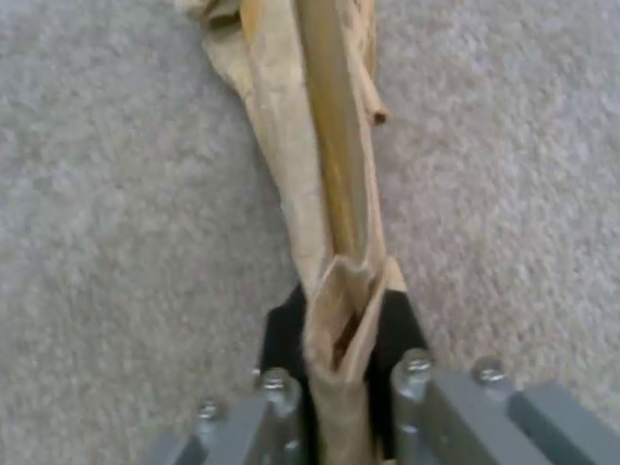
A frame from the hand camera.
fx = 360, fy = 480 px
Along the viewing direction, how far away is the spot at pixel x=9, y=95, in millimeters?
127 mm
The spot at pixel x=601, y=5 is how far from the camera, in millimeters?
164 mm
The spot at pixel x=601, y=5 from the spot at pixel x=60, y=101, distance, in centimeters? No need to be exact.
23 cm
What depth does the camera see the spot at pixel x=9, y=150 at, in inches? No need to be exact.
5 in
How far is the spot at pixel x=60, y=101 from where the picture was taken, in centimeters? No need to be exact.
13 cm
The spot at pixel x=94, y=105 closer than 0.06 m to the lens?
nope
